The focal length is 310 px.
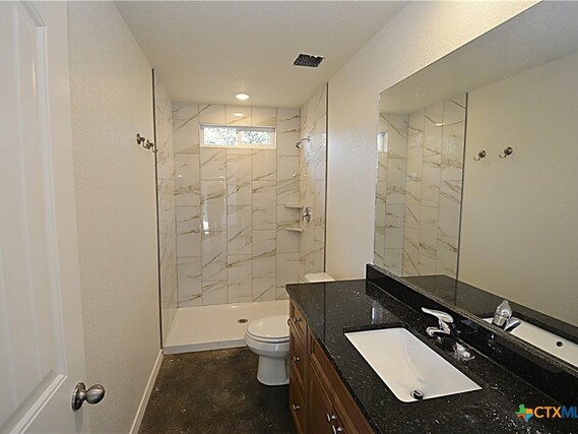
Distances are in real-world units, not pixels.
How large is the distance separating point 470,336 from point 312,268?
7.18ft

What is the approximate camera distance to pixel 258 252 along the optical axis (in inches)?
153

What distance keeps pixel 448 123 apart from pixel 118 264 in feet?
5.73

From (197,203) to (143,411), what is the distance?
7.13 feet

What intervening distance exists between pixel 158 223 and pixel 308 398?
72.7 inches

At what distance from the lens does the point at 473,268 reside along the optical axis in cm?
131

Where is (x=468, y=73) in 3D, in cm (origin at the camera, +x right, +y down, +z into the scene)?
(75, -60, 133)

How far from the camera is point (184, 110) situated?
352cm

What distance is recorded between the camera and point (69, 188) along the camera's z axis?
79 cm

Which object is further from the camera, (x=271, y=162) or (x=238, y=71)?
(x=271, y=162)

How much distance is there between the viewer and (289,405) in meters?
2.15

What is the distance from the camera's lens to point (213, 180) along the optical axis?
3.68 metres

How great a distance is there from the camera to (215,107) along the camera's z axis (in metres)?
3.60

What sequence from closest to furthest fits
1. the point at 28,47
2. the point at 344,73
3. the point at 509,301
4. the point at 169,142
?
1. the point at 28,47
2. the point at 509,301
3. the point at 344,73
4. the point at 169,142

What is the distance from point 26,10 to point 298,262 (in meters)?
3.57

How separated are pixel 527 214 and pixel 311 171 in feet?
7.91

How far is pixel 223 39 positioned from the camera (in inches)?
77.5

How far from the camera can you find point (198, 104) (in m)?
3.54

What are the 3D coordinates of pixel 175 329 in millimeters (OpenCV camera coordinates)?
(-1180, 1165, 3191)

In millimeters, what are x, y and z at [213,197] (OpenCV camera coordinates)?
(-903, -232, 3706)

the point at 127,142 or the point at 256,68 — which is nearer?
the point at 127,142

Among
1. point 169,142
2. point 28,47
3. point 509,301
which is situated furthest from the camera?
point 169,142

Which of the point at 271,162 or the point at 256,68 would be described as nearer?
the point at 256,68
